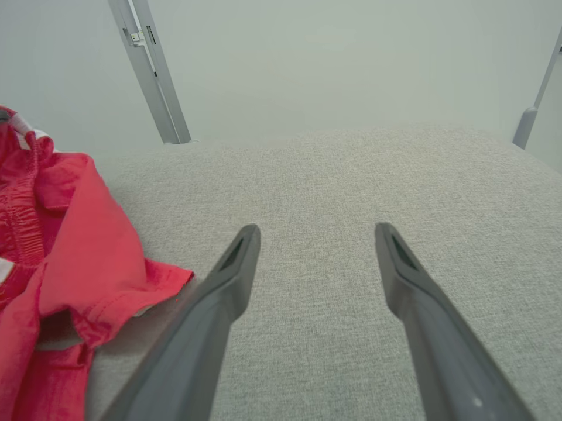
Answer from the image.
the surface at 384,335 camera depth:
170 mm
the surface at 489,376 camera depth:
53 mm
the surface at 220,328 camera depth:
75 mm
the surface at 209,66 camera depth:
681 mm
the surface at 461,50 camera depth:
663 mm
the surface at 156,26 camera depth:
631 mm
